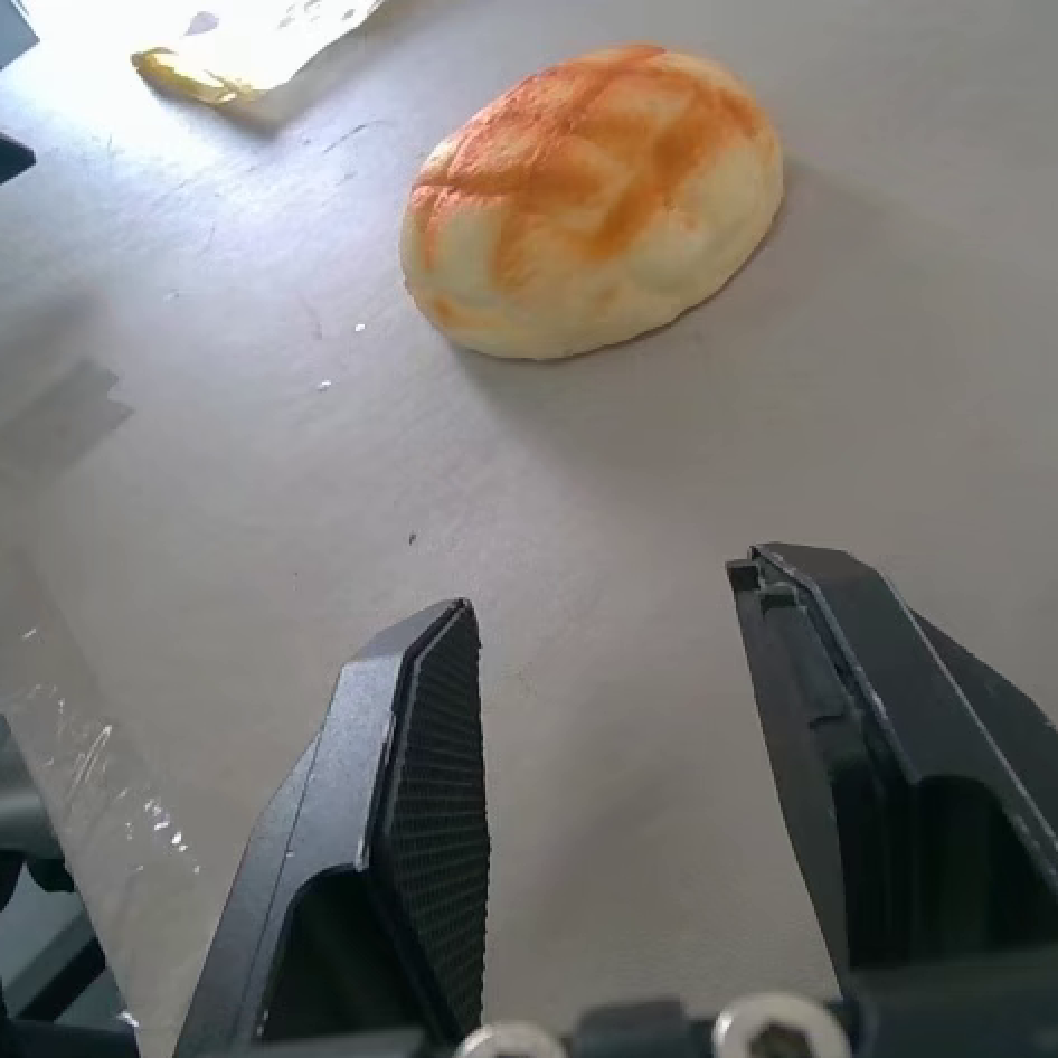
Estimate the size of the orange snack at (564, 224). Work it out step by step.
Real size ~ 8.4 cm
Endpoints: (428, 320), (751, 94)
Size in the image = sqrt((751 - 428)**2 + (320 - 94)**2) = 394 px
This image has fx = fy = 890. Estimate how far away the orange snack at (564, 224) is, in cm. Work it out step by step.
Depth = focal length * real size / size in the image = 890 * 8.4 / 394 = 19.0 cm
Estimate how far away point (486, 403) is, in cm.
20.1
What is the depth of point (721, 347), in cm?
17.8
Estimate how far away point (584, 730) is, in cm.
14.1
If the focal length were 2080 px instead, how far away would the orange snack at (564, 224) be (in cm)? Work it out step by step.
Depth = focal length * real size / size in the image = 2080 * 8.4 / 394 = 44.3 cm
